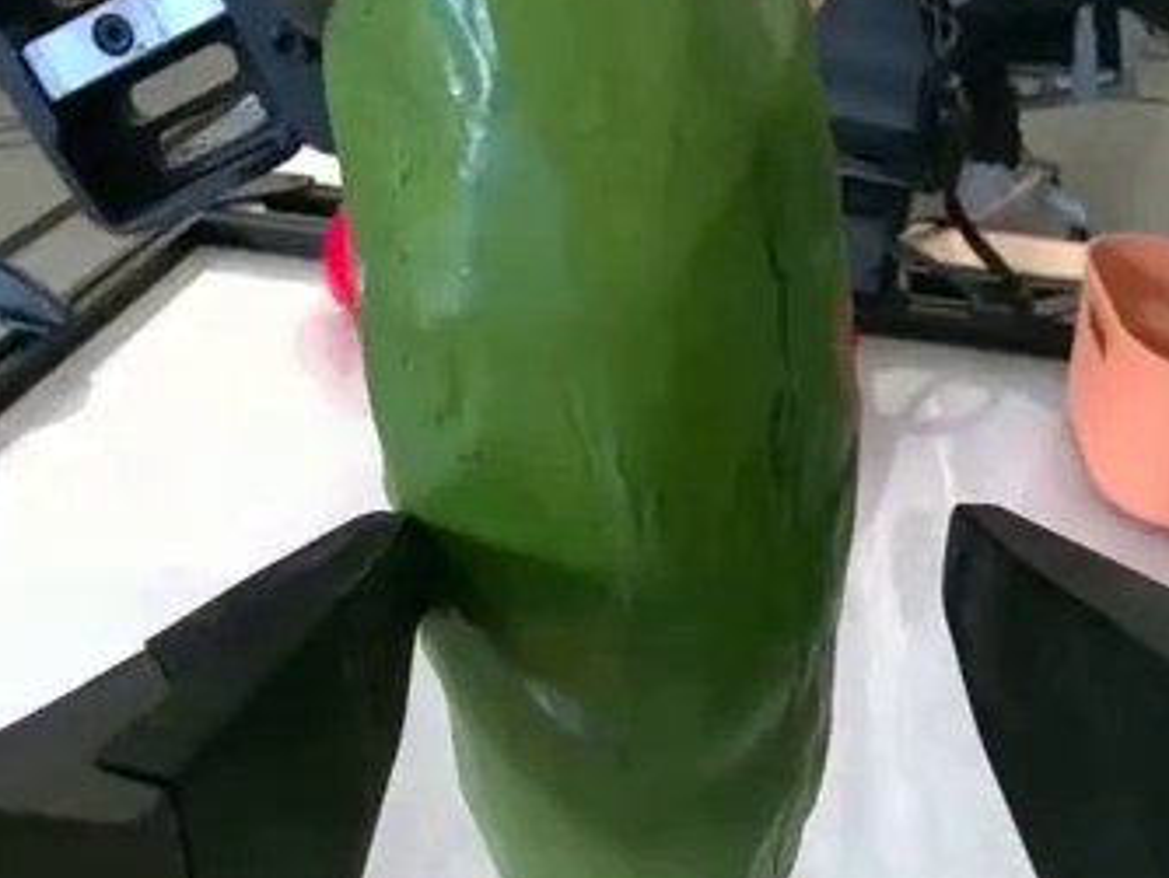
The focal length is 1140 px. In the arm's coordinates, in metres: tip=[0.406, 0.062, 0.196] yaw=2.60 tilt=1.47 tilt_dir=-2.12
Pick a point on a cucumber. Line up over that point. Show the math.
Cucumber: pixel (572, 75)
Going straight down, the gripper lands at: (696, 563)
Gap right in the image ≈ -0.014 m
Gap up in the image ≈ -0.006 m, after correcting for the viewing angle (in raw pixels, the point is above the landing spot)
Image right, in the arm's axes = (cos(yaw), sin(yaw)) = (cos(2.60), sin(2.60)) = (-0.857, 0.516)
Image up, in the arm's axes = (-sin(yaw), cos(yaw)) = (-0.516, -0.857)
Move = gap right × image right + gap up × image up = -0.014 × (-0.857, 0.516) + (-0.006) × (-0.516, -0.857) = (0.015, -0.002) m
Goal = tip + move = (0.406, 0.062) + (0.015, -0.002) = (0.421, 0.060) m
Distance to move = √(0.015² + (-0.002)²) = 0.015 m
Lined up before the move (within 0.02 m)? 0.015 < 0.02, so yes
